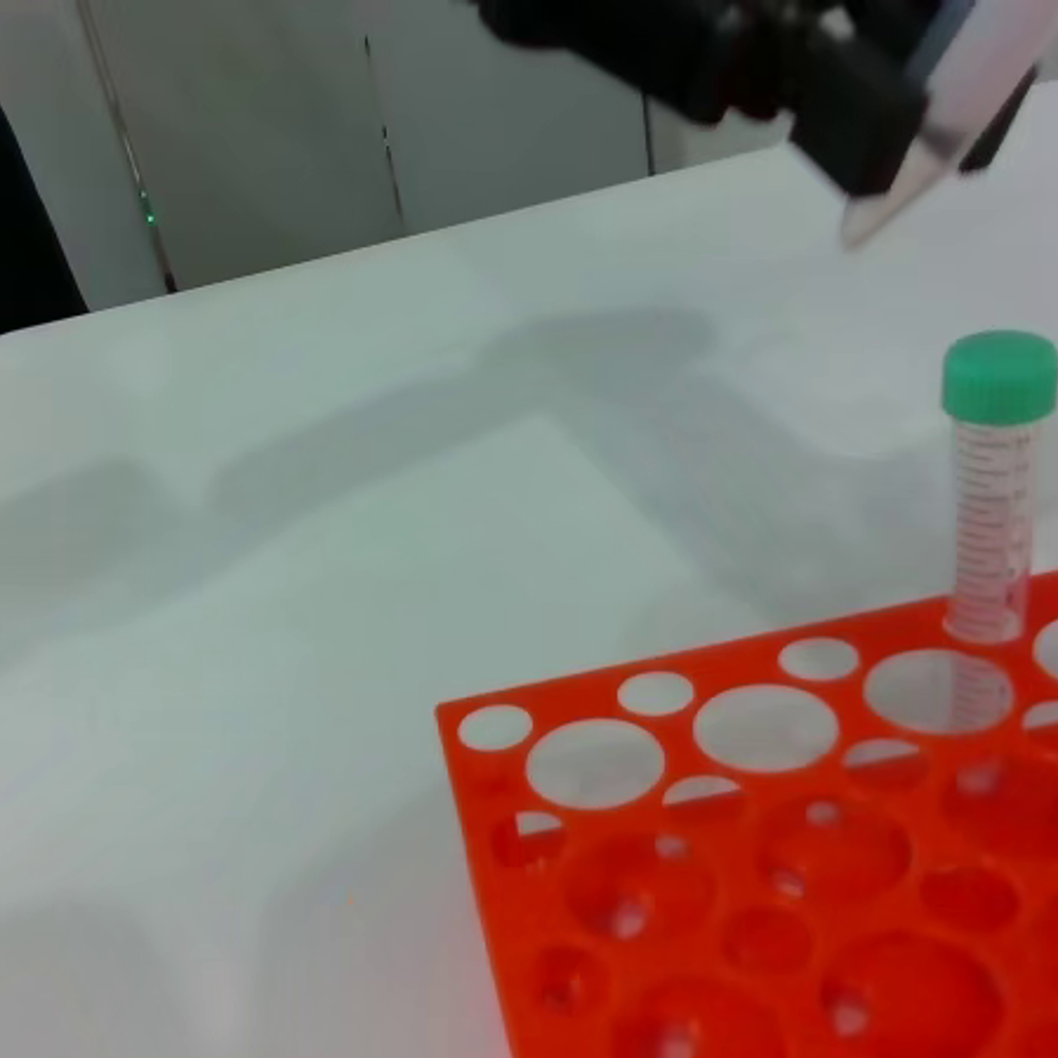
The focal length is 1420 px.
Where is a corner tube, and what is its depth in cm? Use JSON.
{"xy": [993, 484], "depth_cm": 28.5}
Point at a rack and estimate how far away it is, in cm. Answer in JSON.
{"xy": [778, 920], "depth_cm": 26.3}
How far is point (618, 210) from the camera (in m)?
0.725
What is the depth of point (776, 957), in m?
0.260
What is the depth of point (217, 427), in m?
0.606
